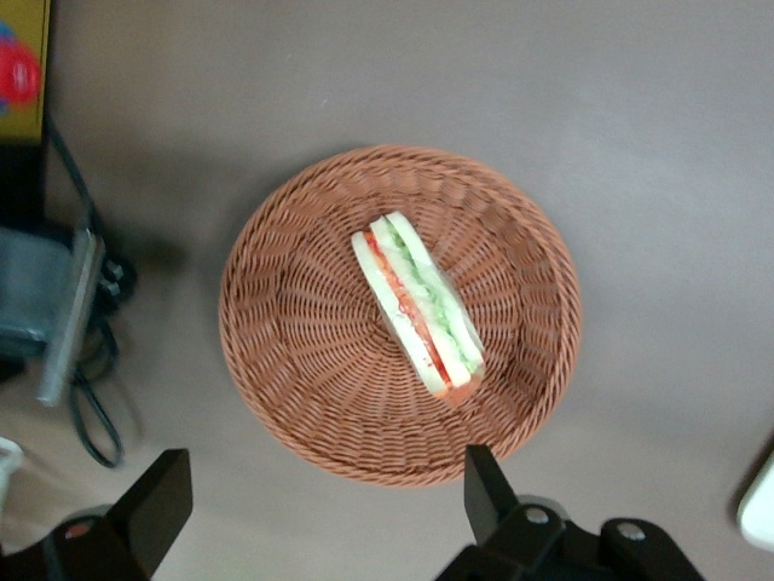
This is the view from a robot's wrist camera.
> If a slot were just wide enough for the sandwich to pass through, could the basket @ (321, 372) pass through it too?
no
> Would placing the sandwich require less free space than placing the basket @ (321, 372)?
yes
